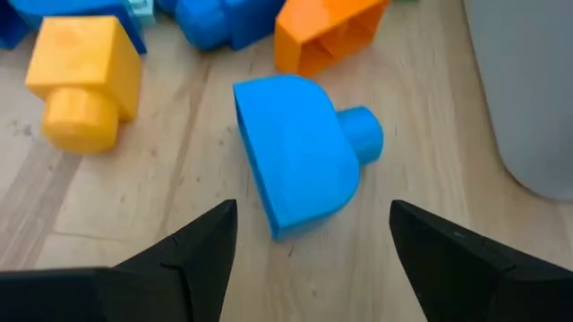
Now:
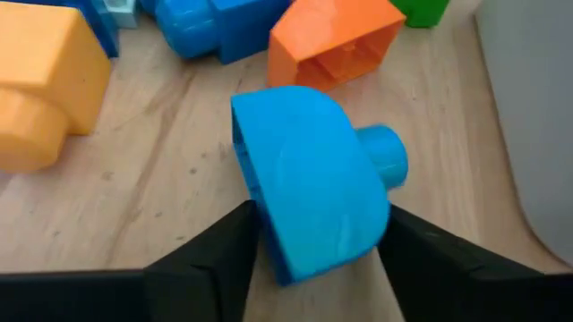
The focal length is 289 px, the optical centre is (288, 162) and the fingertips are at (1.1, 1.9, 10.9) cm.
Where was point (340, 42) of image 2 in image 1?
[335, 23]
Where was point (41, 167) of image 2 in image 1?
[105, 148]
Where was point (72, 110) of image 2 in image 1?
[121, 100]
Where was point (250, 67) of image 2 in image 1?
[259, 52]
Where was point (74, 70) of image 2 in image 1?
[119, 68]
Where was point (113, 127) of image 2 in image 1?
[152, 112]
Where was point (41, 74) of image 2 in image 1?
[100, 74]
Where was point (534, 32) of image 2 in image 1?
out of view
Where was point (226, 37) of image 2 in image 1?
[236, 27]
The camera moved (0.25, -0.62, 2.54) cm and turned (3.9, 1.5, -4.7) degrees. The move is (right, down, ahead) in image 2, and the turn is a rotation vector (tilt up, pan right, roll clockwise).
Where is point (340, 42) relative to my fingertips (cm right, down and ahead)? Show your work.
Match in image 1: (335, 23)
Lens distortion: small
With the camera's turn undone = (335, 23) rotated by (-3.9, -1.5, 4.7) degrees = (336, 51)
Parallax in y = 51 − 42 = 9 px, too small to triangulate
Depth ≈ 11.9 cm
Right of the camera = (x − centre x) × depth ÷ focal length = (340 − 288) × 11.9 ÷ 289 = 2.1 cm
Down from the camera = (y − centre y) × depth ÷ focal length = (42 − 162) × 11.9 ÷ 289 = -4.9 cm
From the fingertips = (right, down, depth) − fingertips = (2.1, -4.9, 11.9) − (1.1, 1.9, 10.9) = (1.0, -6.8, 1.0) cm
Between the fingers? no
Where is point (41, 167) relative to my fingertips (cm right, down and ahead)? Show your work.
Match in image 1: (105, 148)
Lens distortion: small
With the camera's turn undone = (105, 148) rotated by (-3.9, -1.5, 4.7) degrees = (96, 152)
Parallax in x = 96 − 41 = 55 px
Pixels from centre = 96 − 288 = -192 px
Depth = (focal length × move right − pixels from centre × move ahead) ÷ parallax = (289 × 0.25 − (-192) × 2.54) ÷ 55 = (72.25 − (-487.68)) ÷ 55 = 559.93 ÷ 55 = 10.2 cm
Right of the camera = (x − centre x) × depth ÷ focal length = (41 − 288) × 10.2 ÷ 289 = -8.7 cm
Down from the camera = (y − centre y) × depth ÷ focal length = (167 − 162) × 10.2 ÷ 289 = 0.2 cm
From the fingertips = (right, down, depth) − fingertips = (-8.7, 0.2, 10.2) − (1.1, 1.9, 10.9) = (-9.8, -1.7, -0.7) cm
Between the fingers? no
